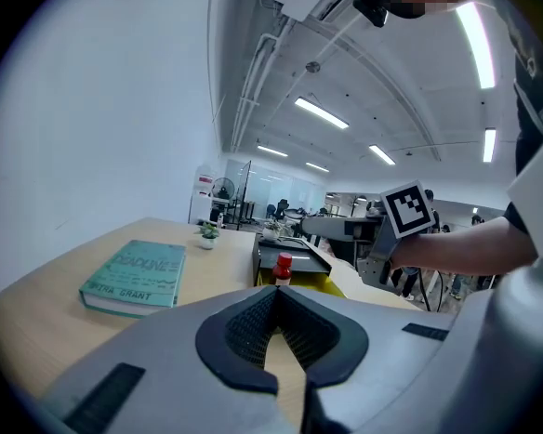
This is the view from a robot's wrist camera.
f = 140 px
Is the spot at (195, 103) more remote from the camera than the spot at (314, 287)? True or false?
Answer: True
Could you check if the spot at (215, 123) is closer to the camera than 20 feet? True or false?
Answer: True
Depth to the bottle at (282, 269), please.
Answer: 1.0 feet
